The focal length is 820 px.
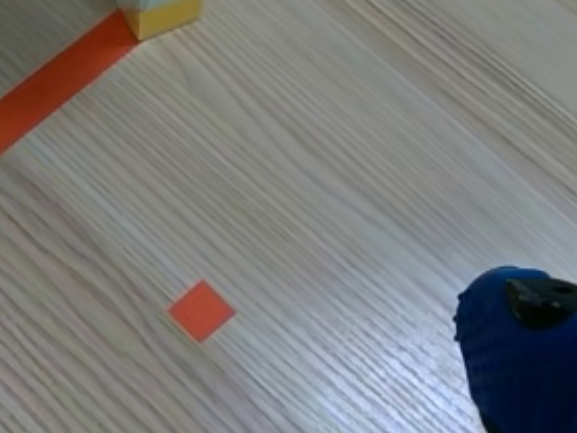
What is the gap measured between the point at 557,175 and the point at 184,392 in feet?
0.66

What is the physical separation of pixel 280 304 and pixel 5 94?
0.487ft

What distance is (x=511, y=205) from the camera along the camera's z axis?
1.240ft

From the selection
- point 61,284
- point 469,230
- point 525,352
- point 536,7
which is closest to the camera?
point 525,352

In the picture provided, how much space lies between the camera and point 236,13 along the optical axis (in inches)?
15.35

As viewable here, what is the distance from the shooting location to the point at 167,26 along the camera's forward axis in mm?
373

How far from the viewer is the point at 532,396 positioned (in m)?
0.10

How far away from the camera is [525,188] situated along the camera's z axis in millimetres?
383

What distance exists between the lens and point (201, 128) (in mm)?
360

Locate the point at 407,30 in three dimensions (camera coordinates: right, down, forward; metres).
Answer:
(0.056, -0.089, 0.407)

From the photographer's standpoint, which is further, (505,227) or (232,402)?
(505,227)

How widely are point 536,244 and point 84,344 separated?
20.1 cm

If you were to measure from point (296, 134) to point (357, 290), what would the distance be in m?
0.08

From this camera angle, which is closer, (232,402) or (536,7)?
(232,402)

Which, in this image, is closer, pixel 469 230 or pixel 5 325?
pixel 5 325

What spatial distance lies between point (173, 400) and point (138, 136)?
11.6 cm

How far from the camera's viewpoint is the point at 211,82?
0.37 meters

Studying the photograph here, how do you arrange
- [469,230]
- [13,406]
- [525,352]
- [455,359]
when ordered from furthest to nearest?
[469,230] > [455,359] > [13,406] > [525,352]

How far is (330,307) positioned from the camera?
0.34 m

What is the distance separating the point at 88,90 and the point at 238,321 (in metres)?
0.12

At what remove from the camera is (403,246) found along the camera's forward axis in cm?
35.7

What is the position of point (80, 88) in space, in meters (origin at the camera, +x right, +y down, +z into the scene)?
(-0.091, -0.056, 0.355)

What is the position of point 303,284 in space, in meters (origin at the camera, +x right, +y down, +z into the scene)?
(0.005, 0.028, 0.339)
